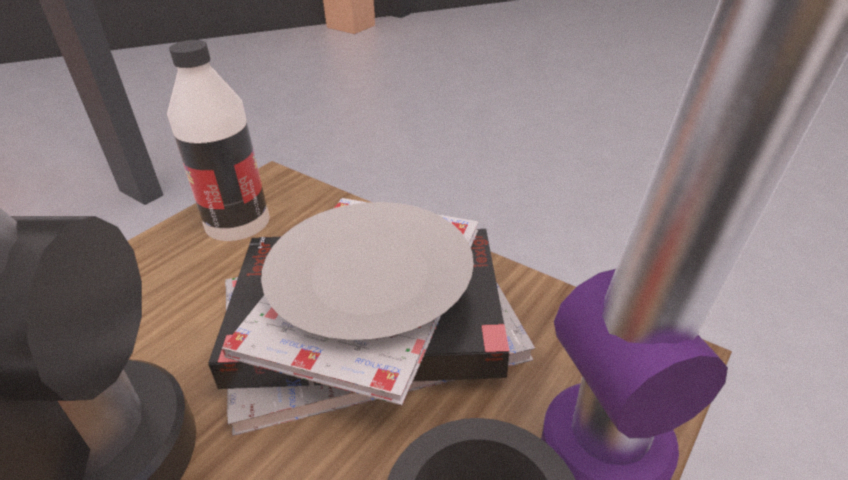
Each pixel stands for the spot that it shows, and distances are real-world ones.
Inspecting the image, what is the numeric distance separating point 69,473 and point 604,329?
0.946ft

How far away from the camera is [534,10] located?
328.9cm

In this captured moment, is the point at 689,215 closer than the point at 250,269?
Yes

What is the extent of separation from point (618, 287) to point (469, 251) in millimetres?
168

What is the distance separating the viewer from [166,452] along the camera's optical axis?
341 mm

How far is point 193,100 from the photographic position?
1.565 ft

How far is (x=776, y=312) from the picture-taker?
1359mm

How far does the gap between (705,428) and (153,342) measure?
105.4 cm

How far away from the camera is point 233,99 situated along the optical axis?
1.634ft

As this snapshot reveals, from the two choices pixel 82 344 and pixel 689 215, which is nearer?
pixel 689 215

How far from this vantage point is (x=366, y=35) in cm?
302.6

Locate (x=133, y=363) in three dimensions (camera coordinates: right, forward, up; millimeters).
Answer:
(-199, 392, -85)

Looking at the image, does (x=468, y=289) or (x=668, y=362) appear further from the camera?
(x=468, y=289)

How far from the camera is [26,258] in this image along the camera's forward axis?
0.25m

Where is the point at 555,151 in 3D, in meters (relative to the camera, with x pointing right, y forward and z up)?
(0.459, 1.996, 0.309)

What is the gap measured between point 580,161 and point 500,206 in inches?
15.47

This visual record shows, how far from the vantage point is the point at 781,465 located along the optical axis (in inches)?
41.49
